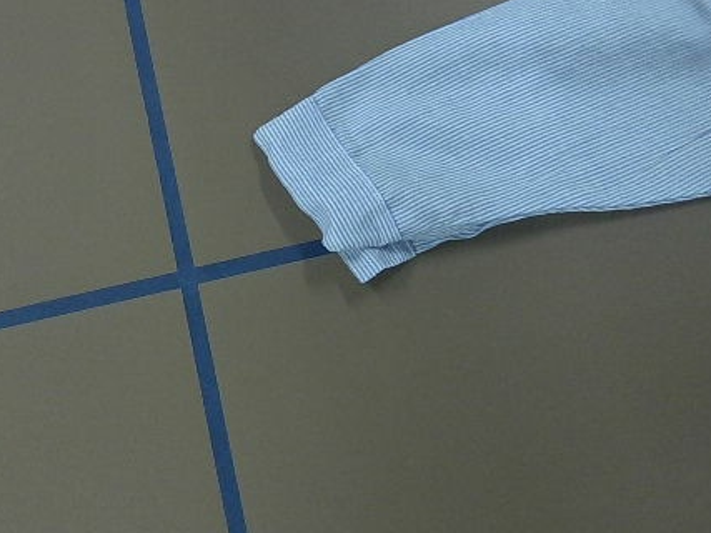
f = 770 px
The range from the camera to the surface at [290, 120] is 18.1 inches.
From the lens, the surface at [227, 502] is about 17.0 inches away.
The z-distance from the camera to the surface at [238, 132] is 18.3 inches.
Measured from the camera, the surface at [32, 310] is 17.4 inches away.
In this image, the depth of the surface at [288, 122] is roughly 18.0 inches.
The segment joining the surface at [144, 408] and the surface at [290, 120] has a length of 7.4 inches.
The camera's distance to the surface at [423, 120] comes out to 18.2 inches.
The surface at [144, 408] sits 17.2 inches from the camera.
